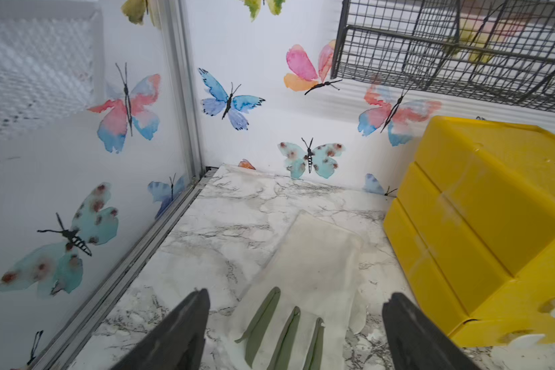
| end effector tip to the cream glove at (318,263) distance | 28.8 centimeters |
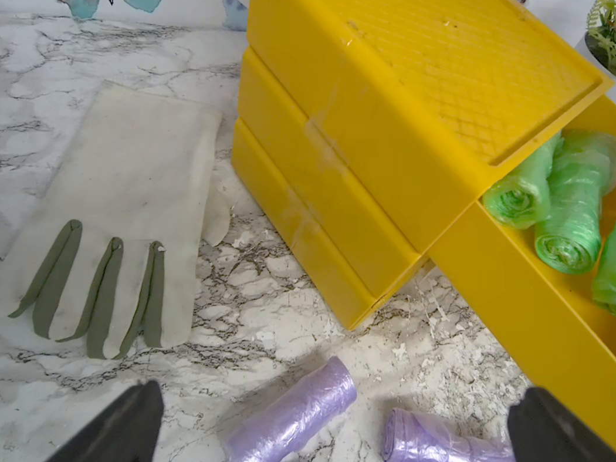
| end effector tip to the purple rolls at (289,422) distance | 22.3 centimeters |
